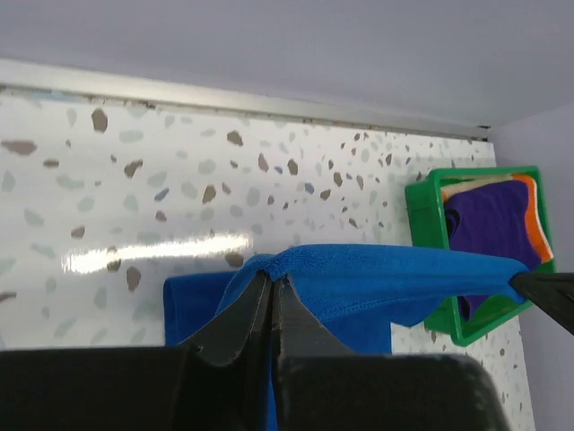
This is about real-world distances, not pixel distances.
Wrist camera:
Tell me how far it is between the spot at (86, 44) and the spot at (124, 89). Around 4.7 cm.
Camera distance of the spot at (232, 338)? Around 7.8 cm.
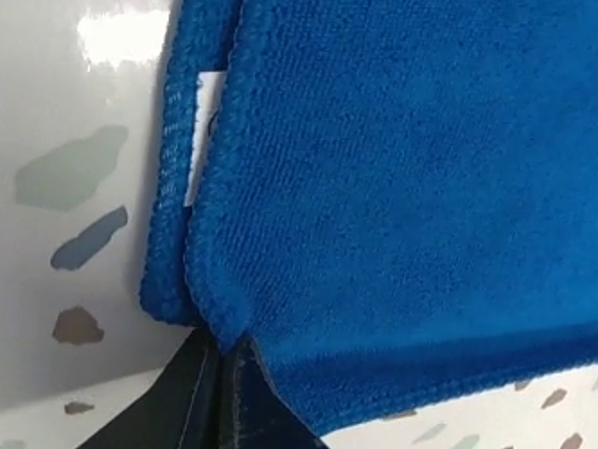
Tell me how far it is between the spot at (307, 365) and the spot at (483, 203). Around 5.5 cm.
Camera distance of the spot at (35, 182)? Around 11.3 cm.
